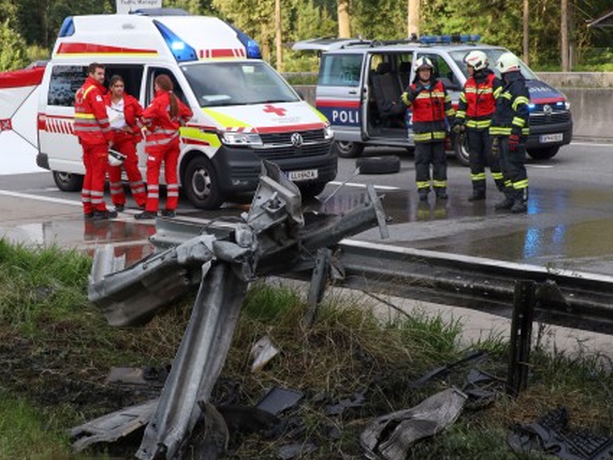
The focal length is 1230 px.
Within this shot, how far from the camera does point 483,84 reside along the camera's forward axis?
14.7 metres

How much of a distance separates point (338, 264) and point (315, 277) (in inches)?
8.5

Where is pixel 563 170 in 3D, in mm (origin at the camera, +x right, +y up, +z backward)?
(3710, 853, -17904)

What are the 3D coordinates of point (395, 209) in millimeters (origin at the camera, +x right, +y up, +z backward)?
(1062, 239, -14668)

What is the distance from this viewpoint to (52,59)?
16.7 metres

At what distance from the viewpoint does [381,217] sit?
6.70m

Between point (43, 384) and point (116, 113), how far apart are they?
8.05 meters

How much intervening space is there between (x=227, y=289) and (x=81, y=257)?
4089 mm

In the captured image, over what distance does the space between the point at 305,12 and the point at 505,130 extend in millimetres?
54563

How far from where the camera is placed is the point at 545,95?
18283 millimetres

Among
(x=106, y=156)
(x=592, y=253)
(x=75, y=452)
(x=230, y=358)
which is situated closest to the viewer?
(x=75, y=452)

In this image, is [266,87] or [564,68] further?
[564,68]

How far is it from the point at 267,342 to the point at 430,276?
38.3 inches

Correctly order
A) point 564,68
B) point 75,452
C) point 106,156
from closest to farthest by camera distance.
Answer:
point 75,452 < point 106,156 < point 564,68

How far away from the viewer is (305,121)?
15120mm

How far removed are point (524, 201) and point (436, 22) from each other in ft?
111

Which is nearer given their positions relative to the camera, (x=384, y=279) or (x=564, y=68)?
(x=384, y=279)

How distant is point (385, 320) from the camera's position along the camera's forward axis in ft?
23.2

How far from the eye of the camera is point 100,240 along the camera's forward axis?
12972 mm

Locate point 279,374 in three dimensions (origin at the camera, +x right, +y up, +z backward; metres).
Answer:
(-0.15, -0.78, -6.67)

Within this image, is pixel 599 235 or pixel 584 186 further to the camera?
pixel 584 186

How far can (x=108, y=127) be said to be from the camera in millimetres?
14287

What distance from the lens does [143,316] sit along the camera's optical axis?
6.56 metres
